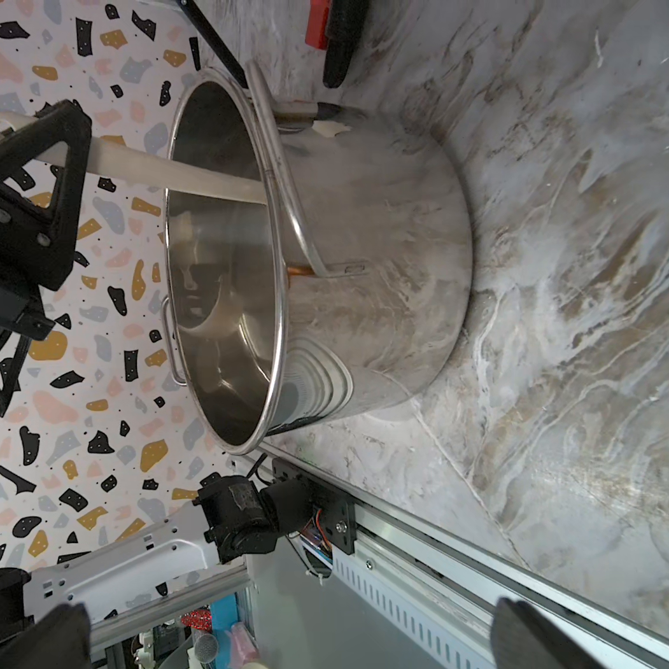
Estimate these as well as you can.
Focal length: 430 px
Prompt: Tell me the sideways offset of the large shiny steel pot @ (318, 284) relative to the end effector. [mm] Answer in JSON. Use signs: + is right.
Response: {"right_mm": 12}

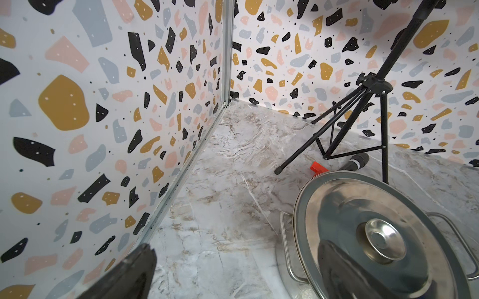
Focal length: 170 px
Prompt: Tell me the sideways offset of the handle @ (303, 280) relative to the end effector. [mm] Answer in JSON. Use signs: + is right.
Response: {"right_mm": 99}

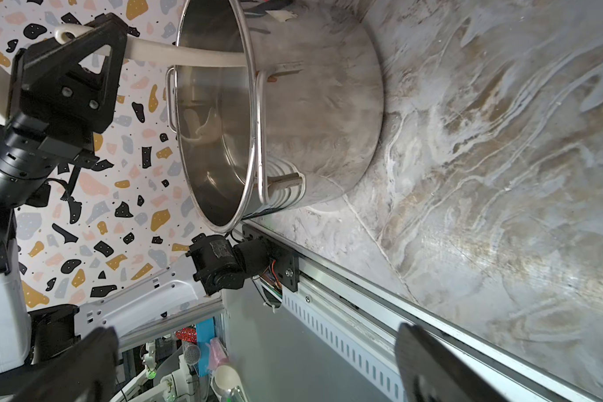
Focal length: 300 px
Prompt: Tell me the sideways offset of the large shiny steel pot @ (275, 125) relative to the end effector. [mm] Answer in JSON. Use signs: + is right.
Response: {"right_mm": 12}

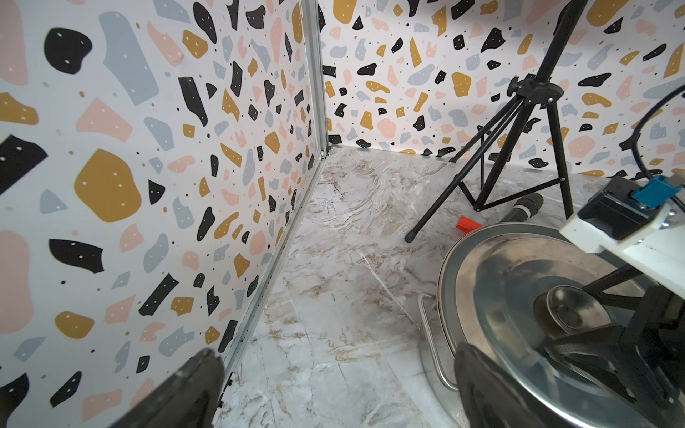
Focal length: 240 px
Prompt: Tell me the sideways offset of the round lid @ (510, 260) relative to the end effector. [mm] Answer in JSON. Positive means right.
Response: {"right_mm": 207}

